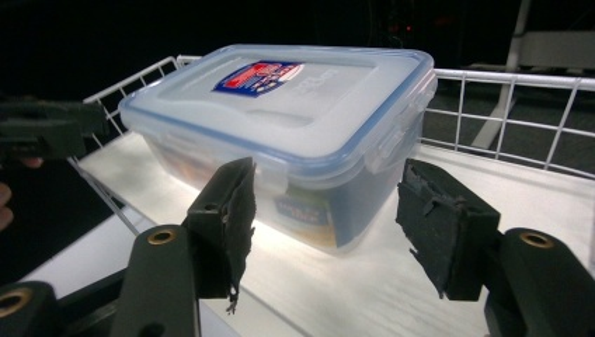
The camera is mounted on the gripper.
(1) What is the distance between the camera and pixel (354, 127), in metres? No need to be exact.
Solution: Close to 0.14 metres.
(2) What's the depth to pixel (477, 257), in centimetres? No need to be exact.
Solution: Maybe 7 centimetres.
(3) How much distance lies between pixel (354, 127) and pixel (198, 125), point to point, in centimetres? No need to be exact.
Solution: Close to 9 centimetres.
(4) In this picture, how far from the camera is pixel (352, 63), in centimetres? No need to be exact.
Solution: Close to 20 centimetres.
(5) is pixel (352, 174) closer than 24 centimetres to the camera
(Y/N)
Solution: Y.
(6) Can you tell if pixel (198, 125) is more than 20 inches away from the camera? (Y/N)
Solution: N.
